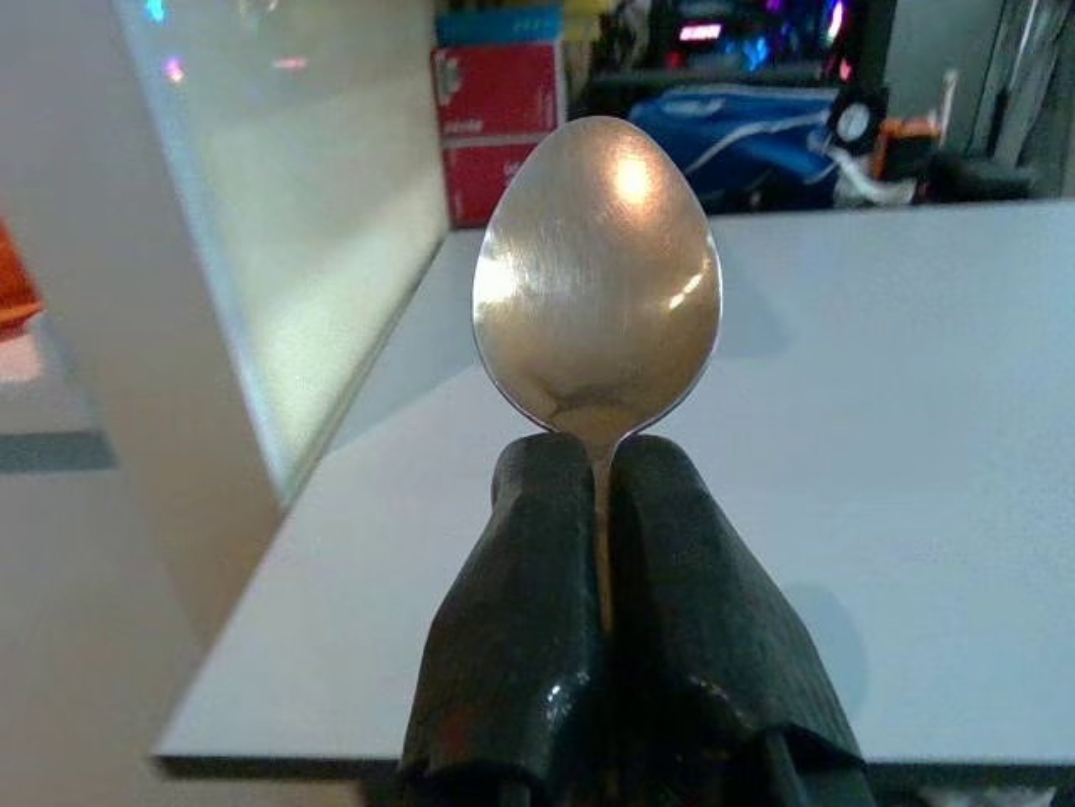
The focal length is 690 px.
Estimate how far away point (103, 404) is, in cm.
32.7
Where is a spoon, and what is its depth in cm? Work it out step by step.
Location: (595, 311)
Endpoints: (475, 326), (678, 400)
Size in pixels = √((678 − 475)² + (400 − 326)²) = 216 px
True size ≈ 3.8 cm
Depth = focal length × true size / size in pixels = 690 × 3.8 / 216 = 12.1 cm
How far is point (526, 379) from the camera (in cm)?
11.9
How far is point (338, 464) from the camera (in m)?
0.386
